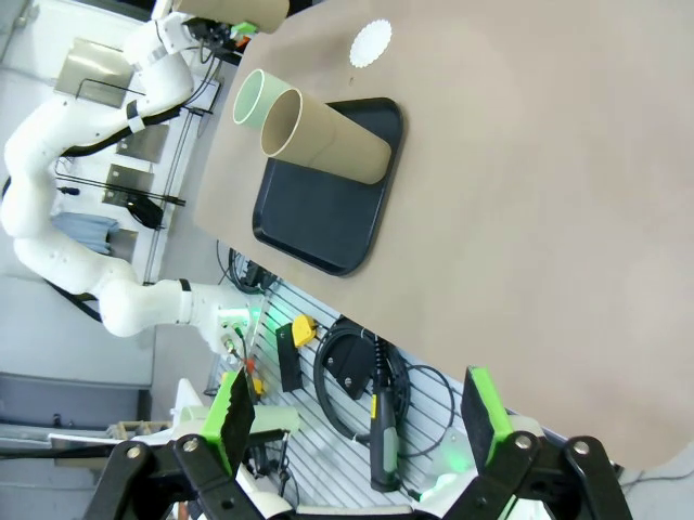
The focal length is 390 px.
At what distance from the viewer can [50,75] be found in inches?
107.27

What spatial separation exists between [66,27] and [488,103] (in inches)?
172.87

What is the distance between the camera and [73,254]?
2.350 ft

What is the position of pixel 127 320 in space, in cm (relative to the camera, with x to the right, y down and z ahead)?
(-50.3, 11.4, 78.3)

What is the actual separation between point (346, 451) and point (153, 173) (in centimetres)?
396.6

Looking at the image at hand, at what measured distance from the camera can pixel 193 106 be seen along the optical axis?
12.092 ft

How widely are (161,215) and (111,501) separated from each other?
4.403 metres

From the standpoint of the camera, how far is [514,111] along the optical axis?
37.9cm

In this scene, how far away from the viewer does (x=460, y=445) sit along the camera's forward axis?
0.523 meters

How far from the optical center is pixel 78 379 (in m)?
3.844

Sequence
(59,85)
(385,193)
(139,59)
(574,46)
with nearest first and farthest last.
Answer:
(574,46)
(385,193)
(139,59)
(59,85)

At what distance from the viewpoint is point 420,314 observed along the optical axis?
44.3 centimetres

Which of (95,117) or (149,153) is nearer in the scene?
(95,117)

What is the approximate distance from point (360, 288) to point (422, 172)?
0.172 metres

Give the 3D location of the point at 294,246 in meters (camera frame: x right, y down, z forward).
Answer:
(-0.092, -0.039, 0.649)

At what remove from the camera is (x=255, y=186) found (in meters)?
0.790

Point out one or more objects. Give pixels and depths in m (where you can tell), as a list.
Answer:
- green cup (251, 103)
- white coaster (371, 43): 0.574 m
- tan table (543, 164): 0.350 m
- black tray (326, 221): 0.591 m
- brown cup (331, 141): 0.432 m

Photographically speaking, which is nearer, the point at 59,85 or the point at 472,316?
the point at 472,316
